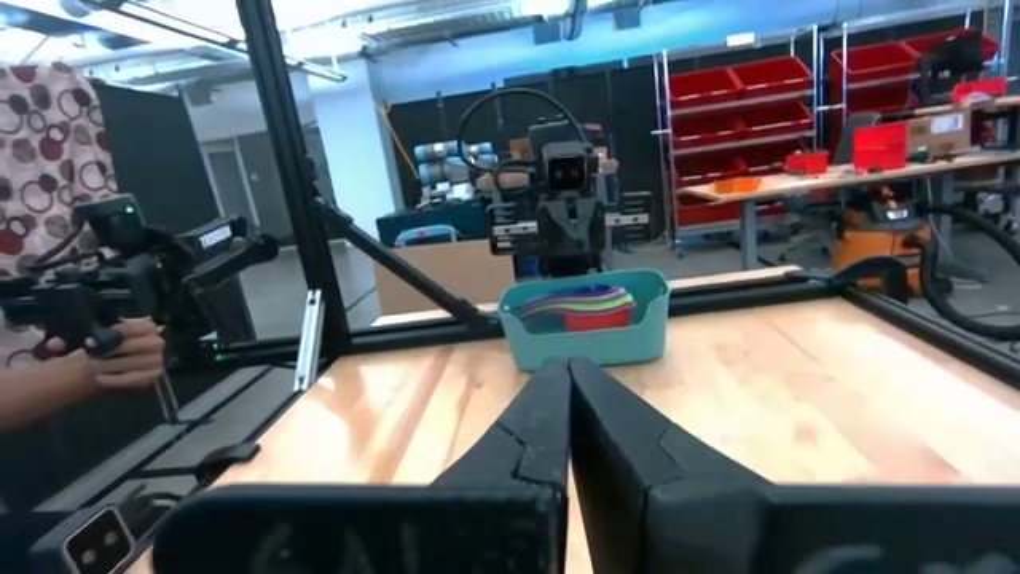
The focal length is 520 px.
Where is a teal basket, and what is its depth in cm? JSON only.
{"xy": [631, 343], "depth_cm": 56.6}
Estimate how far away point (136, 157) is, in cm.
239.2
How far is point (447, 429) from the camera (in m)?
0.507
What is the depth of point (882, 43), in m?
3.526
